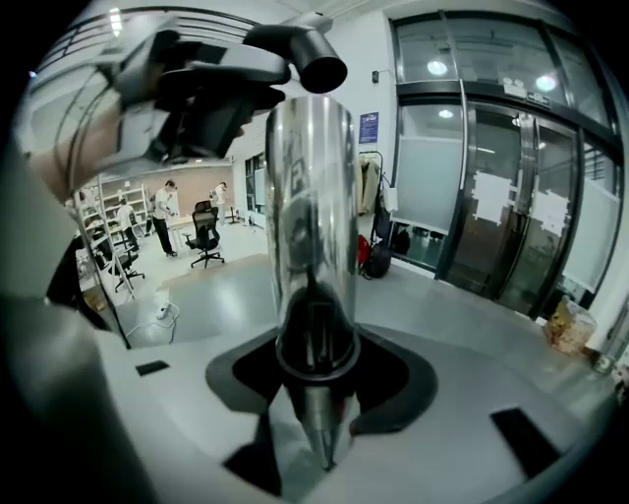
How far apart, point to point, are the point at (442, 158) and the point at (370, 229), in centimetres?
145.0 centimetres
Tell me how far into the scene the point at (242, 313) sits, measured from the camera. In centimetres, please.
120.2 centimetres
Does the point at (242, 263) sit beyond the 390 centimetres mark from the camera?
No
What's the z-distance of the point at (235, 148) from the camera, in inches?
174.2 inches
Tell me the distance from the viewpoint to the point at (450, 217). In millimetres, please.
1585 millimetres
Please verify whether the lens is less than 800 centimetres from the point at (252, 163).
Yes
